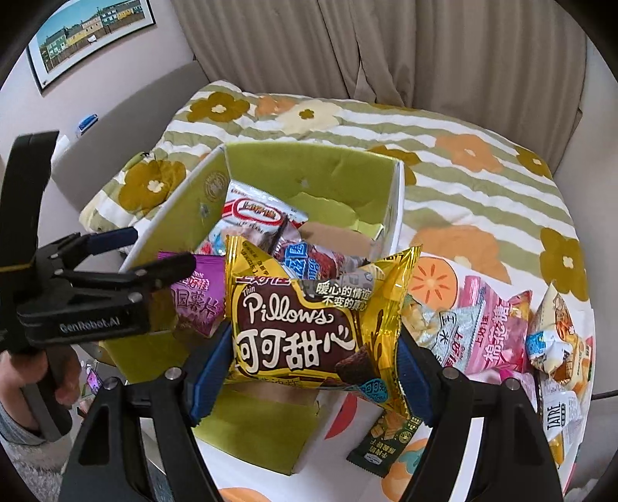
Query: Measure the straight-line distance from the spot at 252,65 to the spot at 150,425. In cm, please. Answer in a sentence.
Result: It comes to 162.1 cm.
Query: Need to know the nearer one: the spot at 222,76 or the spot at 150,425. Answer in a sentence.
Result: The spot at 150,425 is the nearer one.
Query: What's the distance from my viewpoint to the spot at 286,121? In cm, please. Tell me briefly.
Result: Roughly 86.6 cm from the viewpoint.
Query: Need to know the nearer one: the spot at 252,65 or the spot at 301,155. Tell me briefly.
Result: Looks like the spot at 301,155.
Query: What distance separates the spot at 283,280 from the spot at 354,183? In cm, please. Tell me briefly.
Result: Around 22.0 cm.
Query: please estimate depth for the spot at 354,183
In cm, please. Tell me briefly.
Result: About 28.1 cm.
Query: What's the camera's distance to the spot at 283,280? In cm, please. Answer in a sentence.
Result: That's 10.1 cm.
